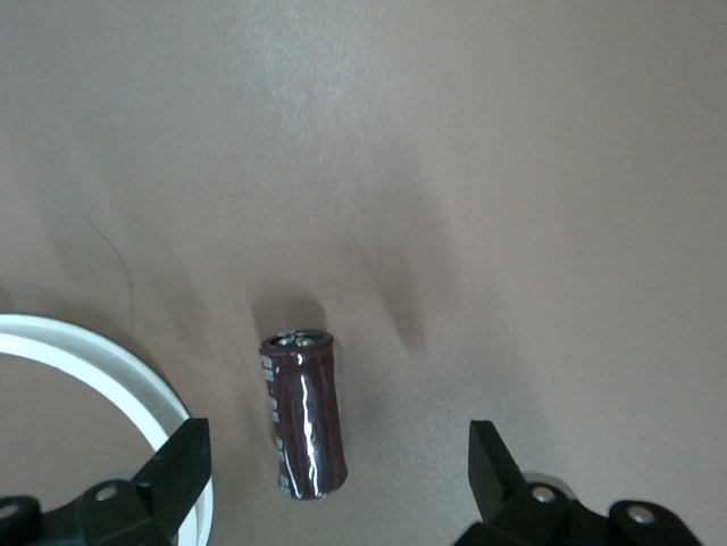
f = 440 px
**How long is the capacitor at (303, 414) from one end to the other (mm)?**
67 mm.

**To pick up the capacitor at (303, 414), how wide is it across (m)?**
0.025 m.

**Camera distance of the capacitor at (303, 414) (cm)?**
16.9 cm.

